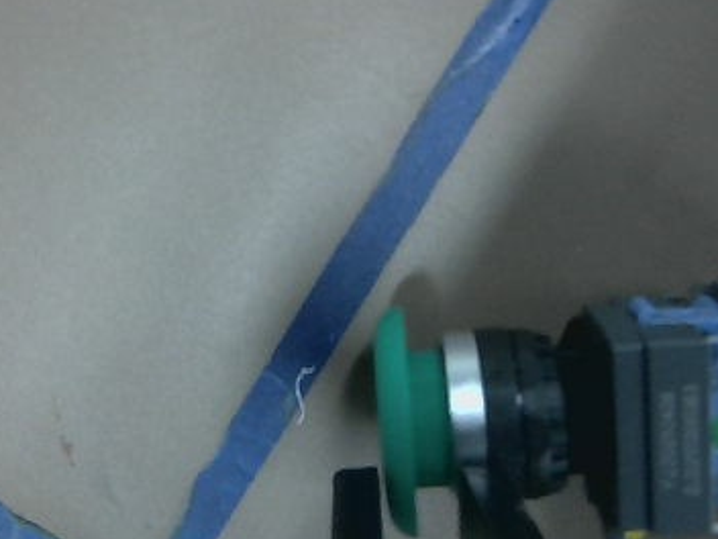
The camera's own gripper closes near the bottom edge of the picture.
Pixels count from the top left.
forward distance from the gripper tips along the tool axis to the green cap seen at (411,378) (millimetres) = 21
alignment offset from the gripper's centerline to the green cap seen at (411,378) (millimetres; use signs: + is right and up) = [-1, 19]
